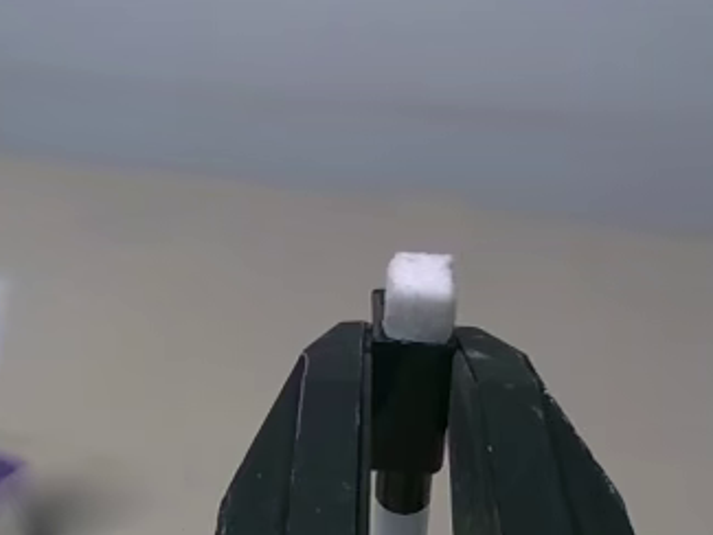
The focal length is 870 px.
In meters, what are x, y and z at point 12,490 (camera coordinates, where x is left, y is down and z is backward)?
(0.165, 0.107, -0.405)

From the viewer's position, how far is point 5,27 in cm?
151.6

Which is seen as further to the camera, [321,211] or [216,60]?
[216,60]

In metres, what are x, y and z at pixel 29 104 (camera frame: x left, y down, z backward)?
(0.600, -0.300, -1.564)

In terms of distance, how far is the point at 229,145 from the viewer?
1.498 meters

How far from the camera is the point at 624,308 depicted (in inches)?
30.66

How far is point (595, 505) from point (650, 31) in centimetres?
131.3

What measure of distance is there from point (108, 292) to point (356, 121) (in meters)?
0.759

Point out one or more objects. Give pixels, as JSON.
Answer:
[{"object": "white pen", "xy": [395, 516]}]

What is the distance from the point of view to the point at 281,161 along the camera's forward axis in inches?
58.50

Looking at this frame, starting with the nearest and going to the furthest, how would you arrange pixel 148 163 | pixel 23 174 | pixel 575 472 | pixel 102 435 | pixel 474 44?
pixel 575 472 < pixel 102 435 < pixel 23 174 < pixel 474 44 < pixel 148 163

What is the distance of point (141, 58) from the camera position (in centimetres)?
147.8

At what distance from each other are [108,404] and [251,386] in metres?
0.099

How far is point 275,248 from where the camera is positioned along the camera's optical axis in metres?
0.879

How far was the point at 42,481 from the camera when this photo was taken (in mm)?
490

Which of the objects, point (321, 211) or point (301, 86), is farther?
point (301, 86)

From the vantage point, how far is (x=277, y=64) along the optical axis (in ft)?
4.674

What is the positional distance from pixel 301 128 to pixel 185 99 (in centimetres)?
21.2
